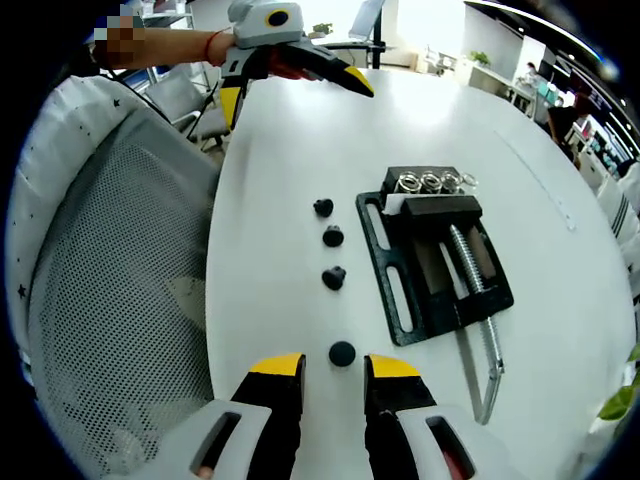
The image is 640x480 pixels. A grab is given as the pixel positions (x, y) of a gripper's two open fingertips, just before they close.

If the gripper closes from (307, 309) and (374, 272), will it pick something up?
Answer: No

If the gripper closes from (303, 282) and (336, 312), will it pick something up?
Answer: No

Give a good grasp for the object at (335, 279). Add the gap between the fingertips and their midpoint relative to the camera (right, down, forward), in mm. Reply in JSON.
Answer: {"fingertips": [[309, 280], [358, 280]], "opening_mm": 41, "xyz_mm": [3, 20, 176]}

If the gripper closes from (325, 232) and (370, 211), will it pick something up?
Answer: No

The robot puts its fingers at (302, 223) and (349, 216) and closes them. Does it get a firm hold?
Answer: No

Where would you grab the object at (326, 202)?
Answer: [[293, 203], [356, 217]]

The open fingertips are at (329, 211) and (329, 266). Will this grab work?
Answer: No

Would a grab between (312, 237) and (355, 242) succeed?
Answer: Yes

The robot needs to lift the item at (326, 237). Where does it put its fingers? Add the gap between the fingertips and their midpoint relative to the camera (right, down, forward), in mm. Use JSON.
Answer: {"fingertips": [[313, 240], [352, 237]], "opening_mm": 36, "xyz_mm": [3, -16, 193]}

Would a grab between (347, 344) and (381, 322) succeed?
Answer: No

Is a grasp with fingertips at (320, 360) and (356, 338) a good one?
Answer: Yes

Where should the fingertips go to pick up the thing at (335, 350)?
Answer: [[332, 330], [351, 378]]

